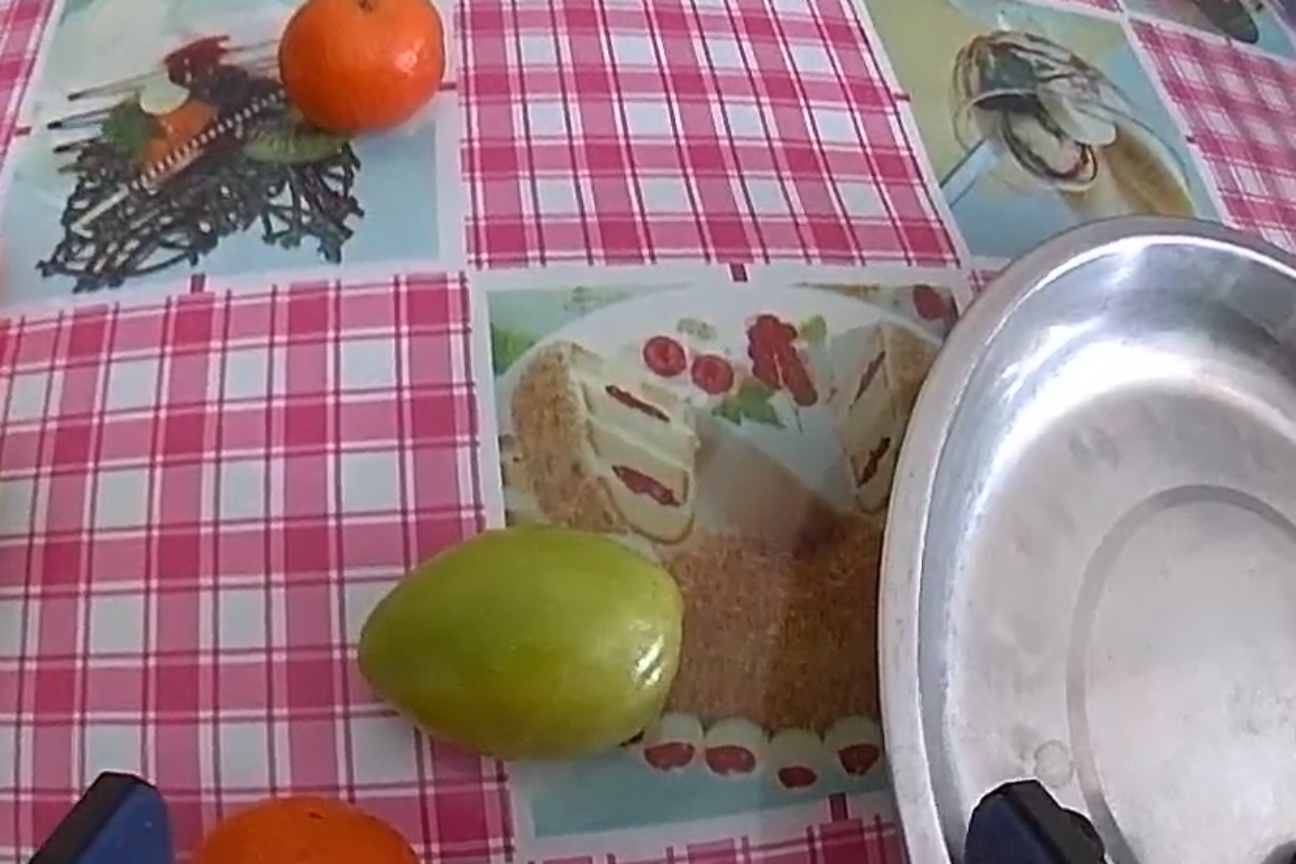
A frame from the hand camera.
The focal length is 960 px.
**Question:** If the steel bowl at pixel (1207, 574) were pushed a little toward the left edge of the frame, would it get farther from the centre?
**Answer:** No

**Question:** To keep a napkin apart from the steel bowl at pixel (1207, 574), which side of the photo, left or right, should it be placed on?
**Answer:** Left

